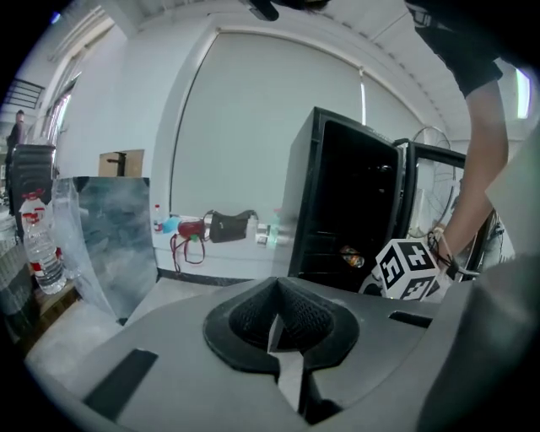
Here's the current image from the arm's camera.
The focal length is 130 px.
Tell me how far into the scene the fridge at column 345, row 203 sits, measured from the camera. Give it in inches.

24.3

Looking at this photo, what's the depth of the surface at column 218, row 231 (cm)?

86.1

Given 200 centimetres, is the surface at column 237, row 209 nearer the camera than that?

Yes.

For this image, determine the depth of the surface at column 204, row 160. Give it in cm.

91.4

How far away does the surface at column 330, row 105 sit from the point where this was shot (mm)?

931

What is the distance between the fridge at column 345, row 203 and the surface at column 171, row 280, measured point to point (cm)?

137.9

